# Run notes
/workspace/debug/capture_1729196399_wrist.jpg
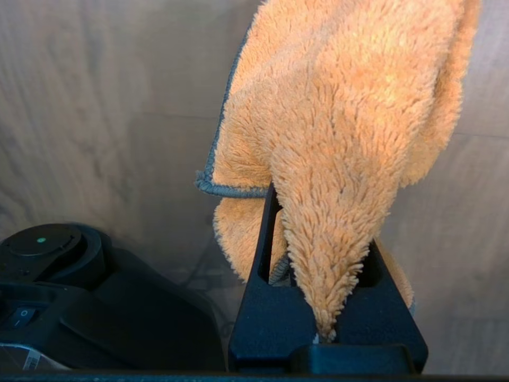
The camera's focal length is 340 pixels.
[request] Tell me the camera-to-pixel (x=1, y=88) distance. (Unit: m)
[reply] 0.47 m
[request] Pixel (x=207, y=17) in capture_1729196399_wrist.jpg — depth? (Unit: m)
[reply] 0.40 m
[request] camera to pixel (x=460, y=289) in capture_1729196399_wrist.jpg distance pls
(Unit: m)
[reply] 0.51 m
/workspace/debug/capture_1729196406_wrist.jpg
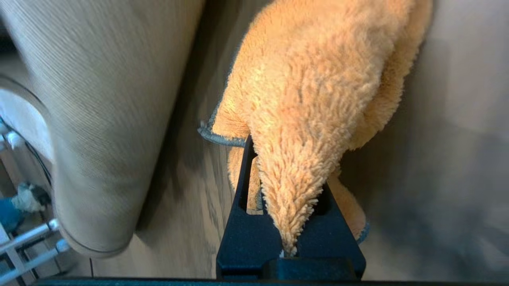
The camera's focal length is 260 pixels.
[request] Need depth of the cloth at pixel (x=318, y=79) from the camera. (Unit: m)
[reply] 0.08 m
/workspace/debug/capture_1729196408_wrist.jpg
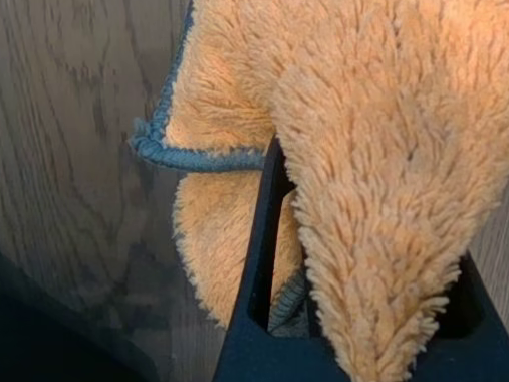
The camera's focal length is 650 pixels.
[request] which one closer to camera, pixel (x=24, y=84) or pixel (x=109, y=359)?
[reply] pixel (x=24, y=84)
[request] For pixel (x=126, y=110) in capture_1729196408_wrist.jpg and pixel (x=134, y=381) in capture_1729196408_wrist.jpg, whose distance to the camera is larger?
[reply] pixel (x=134, y=381) in capture_1729196408_wrist.jpg
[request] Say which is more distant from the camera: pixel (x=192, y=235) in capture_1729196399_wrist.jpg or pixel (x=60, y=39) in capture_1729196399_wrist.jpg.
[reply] pixel (x=192, y=235) in capture_1729196399_wrist.jpg
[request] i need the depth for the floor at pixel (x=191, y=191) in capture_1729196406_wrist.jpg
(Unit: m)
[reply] 0.29 m
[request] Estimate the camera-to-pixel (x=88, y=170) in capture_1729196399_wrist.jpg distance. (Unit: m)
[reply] 0.50 m
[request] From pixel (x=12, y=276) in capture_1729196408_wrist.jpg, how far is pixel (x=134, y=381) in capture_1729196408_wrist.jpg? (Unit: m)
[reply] 0.14 m
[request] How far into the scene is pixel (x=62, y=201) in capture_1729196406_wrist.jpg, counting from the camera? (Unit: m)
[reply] 0.29 m
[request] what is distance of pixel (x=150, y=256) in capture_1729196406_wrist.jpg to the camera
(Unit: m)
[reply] 0.48 m
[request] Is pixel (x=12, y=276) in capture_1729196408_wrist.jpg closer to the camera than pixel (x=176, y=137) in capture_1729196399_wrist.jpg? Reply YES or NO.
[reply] NO
